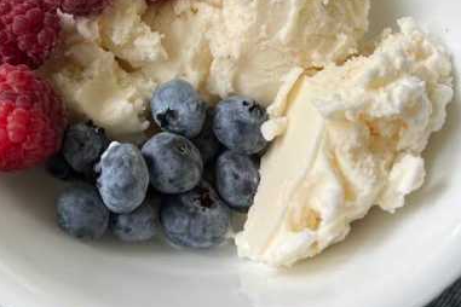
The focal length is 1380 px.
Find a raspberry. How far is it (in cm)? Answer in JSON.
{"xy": [15, 119], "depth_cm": 29.2}
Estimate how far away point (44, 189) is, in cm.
31.6
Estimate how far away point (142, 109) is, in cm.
31.4
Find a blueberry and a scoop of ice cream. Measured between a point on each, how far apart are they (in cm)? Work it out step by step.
Blueberry: pixel (195, 218), depth ≈ 30.4 cm
Scoop of ice cream: pixel (347, 146), depth ≈ 29.6 cm
Offset across the image ≈ 3.7 cm
Depth offset = 30.4 - 29.6 = 0.8 cm
Distance = √(offset across the image² + depth offset²) = √(3.7² + 0.8²) = 3.8 cm
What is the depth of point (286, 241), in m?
0.296
